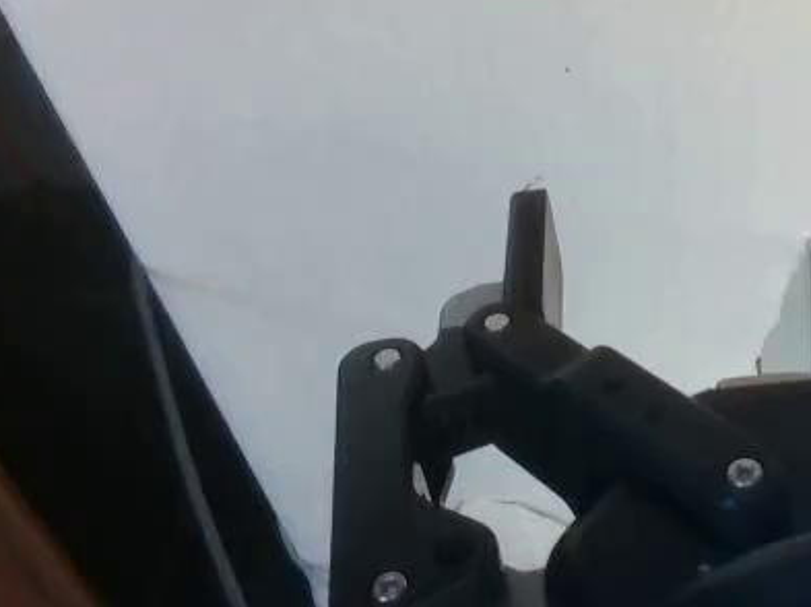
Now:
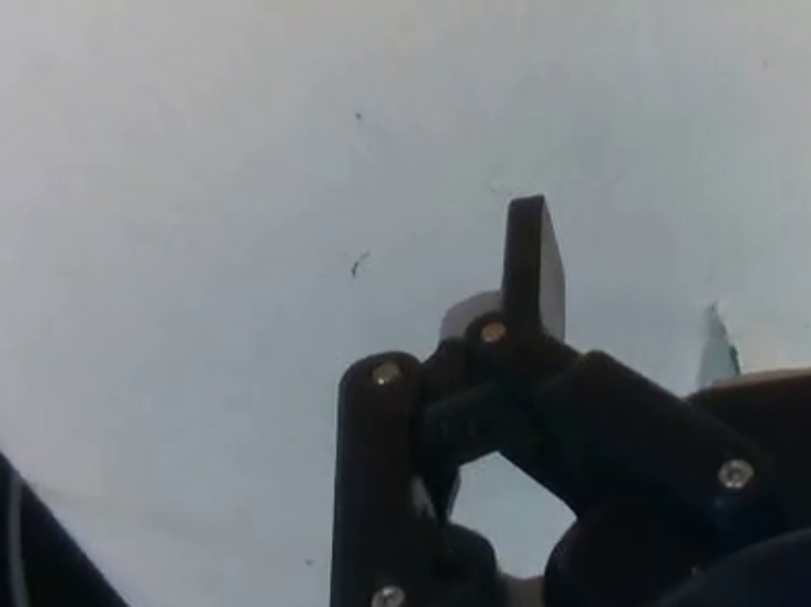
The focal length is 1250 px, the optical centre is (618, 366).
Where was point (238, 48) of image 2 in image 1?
[481, 7]
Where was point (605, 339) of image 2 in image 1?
[717, 258]
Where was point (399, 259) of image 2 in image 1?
[565, 182]
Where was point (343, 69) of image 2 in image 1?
[564, 31]
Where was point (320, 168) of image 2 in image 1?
[522, 106]
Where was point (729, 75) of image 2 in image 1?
out of view
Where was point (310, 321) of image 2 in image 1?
[477, 226]
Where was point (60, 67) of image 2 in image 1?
[325, 7]
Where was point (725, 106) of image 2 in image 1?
out of view
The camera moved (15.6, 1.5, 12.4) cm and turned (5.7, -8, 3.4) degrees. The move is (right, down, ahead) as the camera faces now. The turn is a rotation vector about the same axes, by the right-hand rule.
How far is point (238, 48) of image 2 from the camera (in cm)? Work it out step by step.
Match in image 1: (481, 7)
Lens distortion: small
Without the rotation = (481, 7) rotated by (-5.7, 8, -3.4) degrees = (640, 144)
Shift in x = 640 − 238 = 402 px
Pixels from centre = 640 − 618 = 22 px
Depth = (focal length × move right − pixels from centre × move ahead) / shift = (1250 × 15.6 − 22 × 12.4) / 402 = (19500 − 272.8) / 402 = 19227.2 / 402 = 47.8 cm
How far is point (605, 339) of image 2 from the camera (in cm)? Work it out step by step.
Match in image 1: (717, 258)
Lens distortion: small
Without the rotation = (717, 258) rotated by (-5.7, 8, -3.4) degrees = (892, 371)
Shift in x = 892 − 605 = 287 px
Pixels from centre = 892 − 618 = 274 px
Depth = (focal length × move right − pixels from centre × move ahead) / shift = (1250 × 15.6 − 274 × 12.4) / 287 = (19500 − 3397.6) / 287 = 16102.4 / 287 = 56.1 cm
